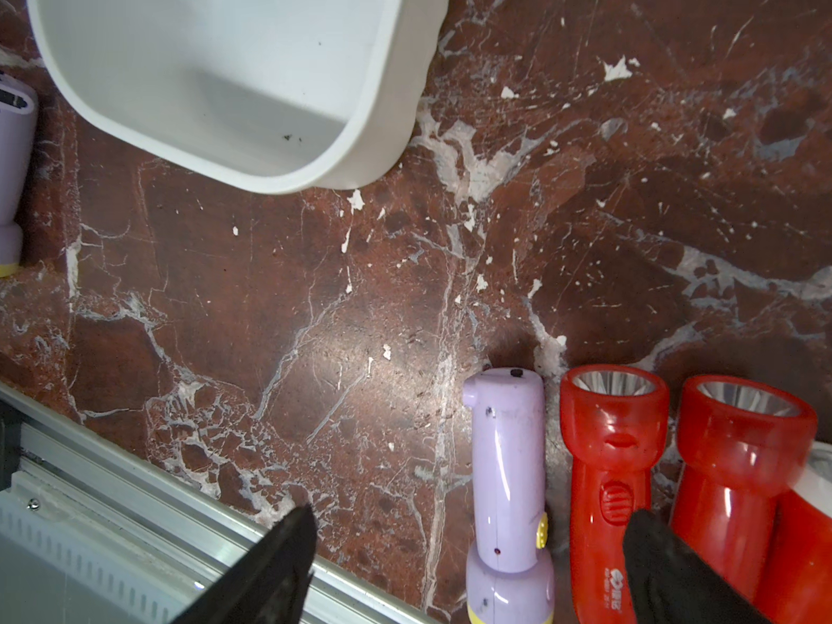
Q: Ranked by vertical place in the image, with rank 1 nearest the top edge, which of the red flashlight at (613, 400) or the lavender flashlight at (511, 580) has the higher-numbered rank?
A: The lavender flashlight.
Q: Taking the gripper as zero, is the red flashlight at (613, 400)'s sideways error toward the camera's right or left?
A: Right.
